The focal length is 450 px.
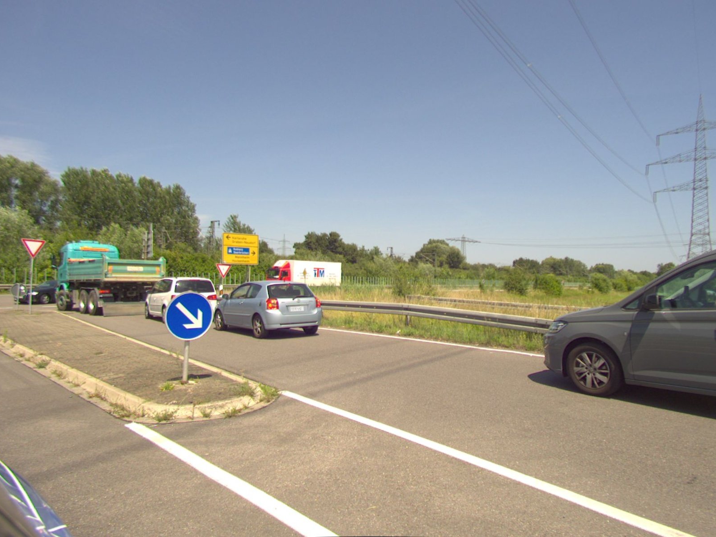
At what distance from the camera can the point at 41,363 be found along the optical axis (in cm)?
774

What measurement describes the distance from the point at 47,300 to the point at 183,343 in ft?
74.9

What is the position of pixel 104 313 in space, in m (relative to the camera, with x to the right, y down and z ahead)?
(-10.66, 1.86, 19.29)

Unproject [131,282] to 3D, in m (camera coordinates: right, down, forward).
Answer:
(-9.76, 0.60, 19.75)

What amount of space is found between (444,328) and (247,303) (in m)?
5.25

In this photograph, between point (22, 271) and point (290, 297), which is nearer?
point (290, 297)

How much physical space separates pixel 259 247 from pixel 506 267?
3707 cm

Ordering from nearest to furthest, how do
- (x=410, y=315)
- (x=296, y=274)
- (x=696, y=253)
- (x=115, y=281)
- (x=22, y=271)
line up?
(x=696, y=253), (x=410, y=315), (x=115, y=281), (x=22, y=271), (x=296, y=274)

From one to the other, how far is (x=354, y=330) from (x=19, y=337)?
843 cm

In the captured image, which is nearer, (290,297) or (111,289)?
(290,297)

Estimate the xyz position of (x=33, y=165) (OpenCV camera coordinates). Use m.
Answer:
(-50.20, -15.54, 71.24)

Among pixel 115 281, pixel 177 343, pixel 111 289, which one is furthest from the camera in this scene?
pixel 111 289

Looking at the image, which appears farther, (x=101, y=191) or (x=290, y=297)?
(x=101, y=191)

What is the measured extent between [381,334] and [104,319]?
1284cm

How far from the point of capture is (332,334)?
12.2 meters

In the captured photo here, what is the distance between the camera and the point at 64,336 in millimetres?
11427

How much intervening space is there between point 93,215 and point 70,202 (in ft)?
14.4

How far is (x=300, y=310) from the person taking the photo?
11.4m

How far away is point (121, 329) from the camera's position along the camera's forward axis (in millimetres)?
14526

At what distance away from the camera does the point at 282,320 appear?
35.8 feet

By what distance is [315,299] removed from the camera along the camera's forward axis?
11.8 metres

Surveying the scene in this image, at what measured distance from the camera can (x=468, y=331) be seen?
1089 cm

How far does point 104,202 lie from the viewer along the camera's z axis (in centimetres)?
7608
